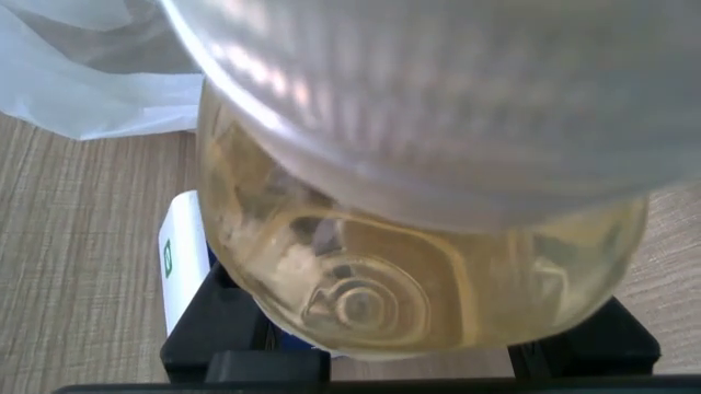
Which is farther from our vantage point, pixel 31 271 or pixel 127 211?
pixel 127 211

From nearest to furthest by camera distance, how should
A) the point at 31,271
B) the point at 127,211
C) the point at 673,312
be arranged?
the point at 31,271
the point at 127,211
the point at 673,312

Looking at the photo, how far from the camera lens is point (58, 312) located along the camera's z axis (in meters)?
0.17

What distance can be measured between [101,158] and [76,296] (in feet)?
0.29

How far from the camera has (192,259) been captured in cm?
16.4

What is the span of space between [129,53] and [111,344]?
0.677 feet

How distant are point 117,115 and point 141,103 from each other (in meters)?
0.02

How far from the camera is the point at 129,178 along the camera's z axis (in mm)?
224

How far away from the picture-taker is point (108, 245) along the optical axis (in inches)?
7.81

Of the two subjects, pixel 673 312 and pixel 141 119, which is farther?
pixel 673 312

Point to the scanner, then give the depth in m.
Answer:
(179, 263), 0.172 m

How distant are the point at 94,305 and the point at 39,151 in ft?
0.33

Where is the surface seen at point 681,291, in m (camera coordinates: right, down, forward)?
(0.256, 0.073, 0.274)

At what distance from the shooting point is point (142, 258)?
0.666 feet

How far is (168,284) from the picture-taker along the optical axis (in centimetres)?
18.3

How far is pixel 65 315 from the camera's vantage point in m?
0.17

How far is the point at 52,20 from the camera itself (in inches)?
8.50

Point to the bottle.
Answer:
(416,263)

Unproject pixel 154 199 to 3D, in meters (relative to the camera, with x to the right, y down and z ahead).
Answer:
(-0.122, 0.002, 0.224)
